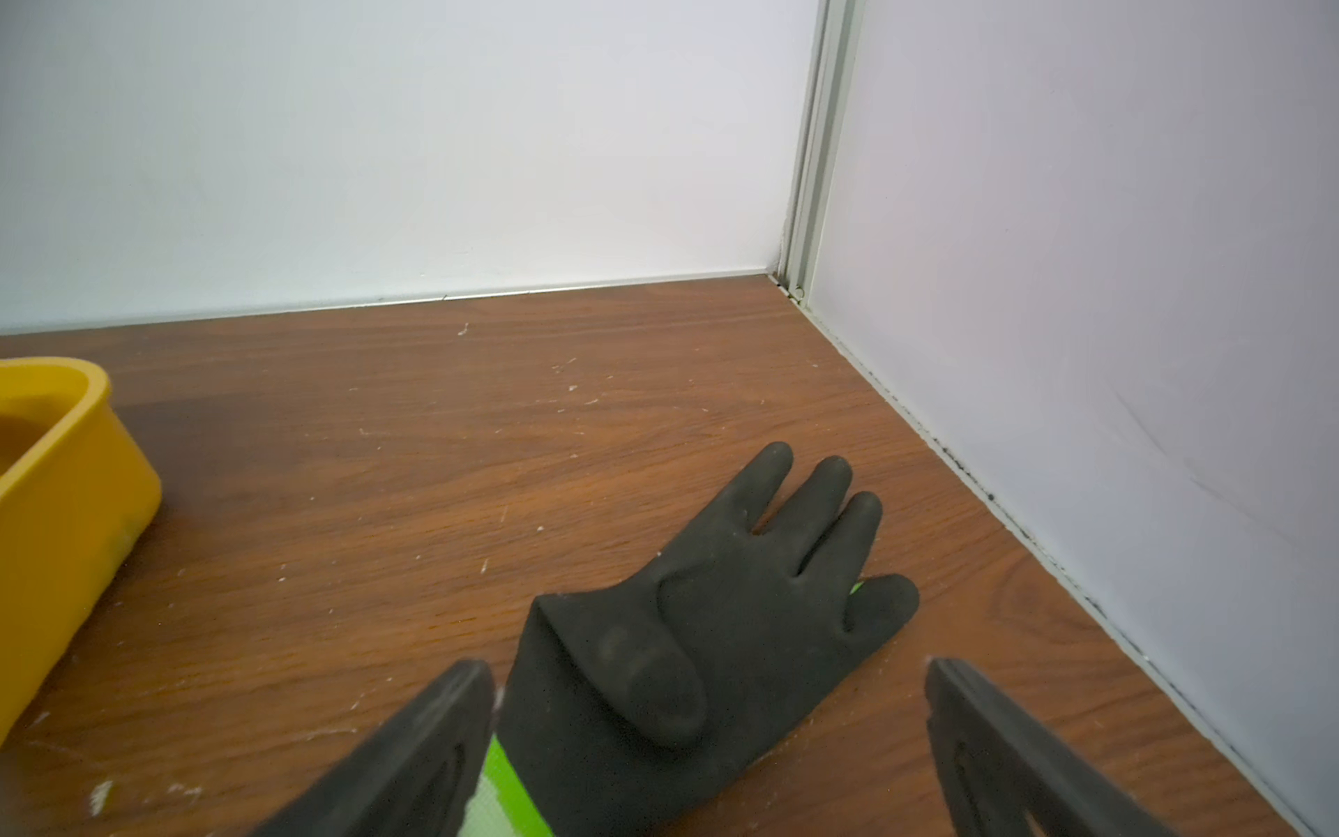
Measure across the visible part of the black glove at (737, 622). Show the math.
Real size ≈ 18.0 cm
Endpoints: (514, 770), (875, 532)
Size in pixels = √((875 − 514)² + (770 − 532)²) = 432 px
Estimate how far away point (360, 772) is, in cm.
6.2
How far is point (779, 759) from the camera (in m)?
0.174
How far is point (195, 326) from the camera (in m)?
0.401
